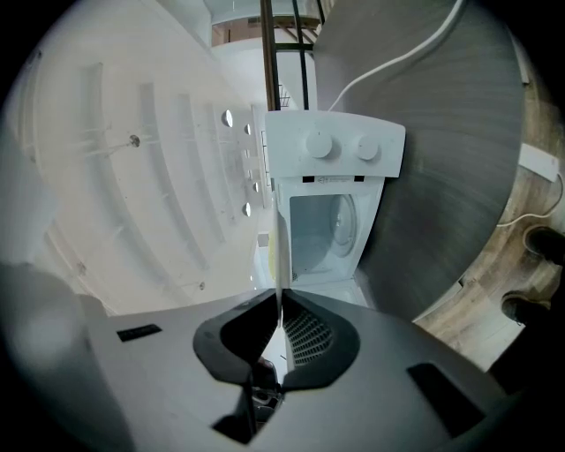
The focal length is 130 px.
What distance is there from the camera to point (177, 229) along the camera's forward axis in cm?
309.1

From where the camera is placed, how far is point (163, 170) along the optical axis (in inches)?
97.68

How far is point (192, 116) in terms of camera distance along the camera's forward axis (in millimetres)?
3111

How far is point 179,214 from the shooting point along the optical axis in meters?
3.16

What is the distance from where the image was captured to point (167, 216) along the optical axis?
2.74 m

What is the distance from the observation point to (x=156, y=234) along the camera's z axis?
2371mm

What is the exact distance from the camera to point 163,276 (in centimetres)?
232.5

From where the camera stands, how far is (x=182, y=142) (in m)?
3.00

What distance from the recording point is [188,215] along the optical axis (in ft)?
11.47
